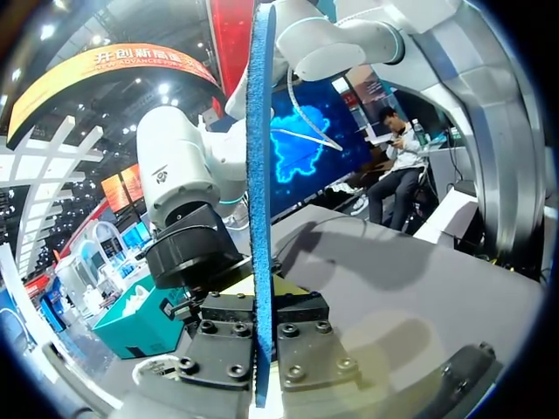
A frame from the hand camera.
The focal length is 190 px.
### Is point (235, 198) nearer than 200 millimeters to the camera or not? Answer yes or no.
no

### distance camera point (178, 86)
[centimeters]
390.6 centimeters

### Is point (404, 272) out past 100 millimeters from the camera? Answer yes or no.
yes

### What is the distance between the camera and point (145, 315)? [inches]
11.9 inches

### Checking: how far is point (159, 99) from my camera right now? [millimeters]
3948 millimeters

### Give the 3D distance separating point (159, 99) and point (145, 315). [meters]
5.877 meters

